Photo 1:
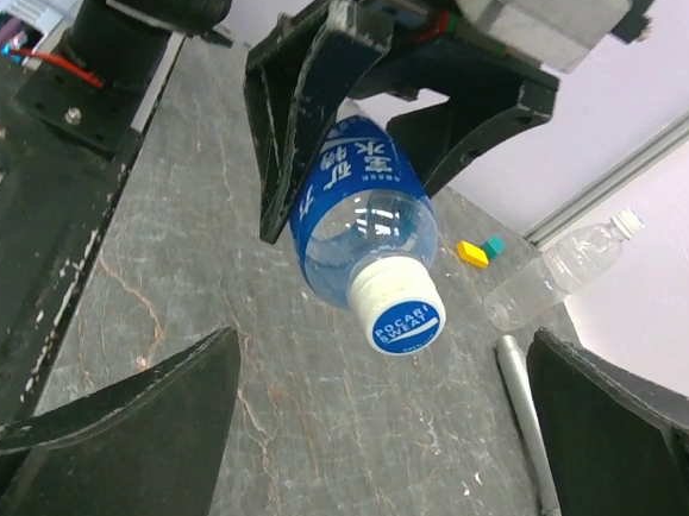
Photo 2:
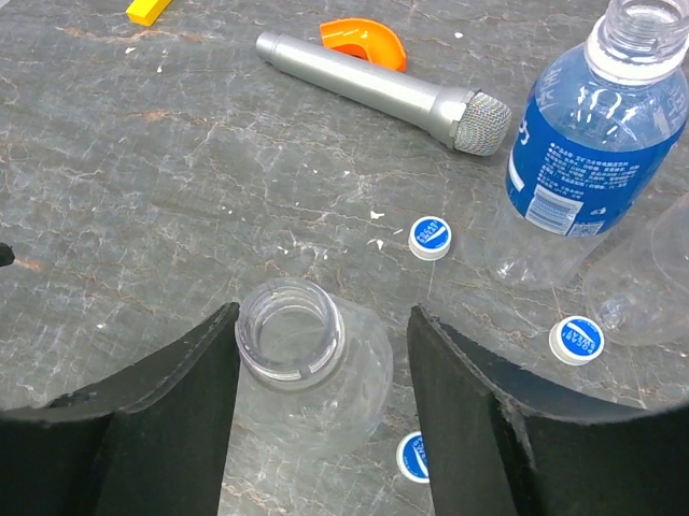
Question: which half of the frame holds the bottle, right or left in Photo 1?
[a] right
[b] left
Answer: [a]

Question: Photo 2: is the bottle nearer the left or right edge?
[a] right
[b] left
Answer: [a]

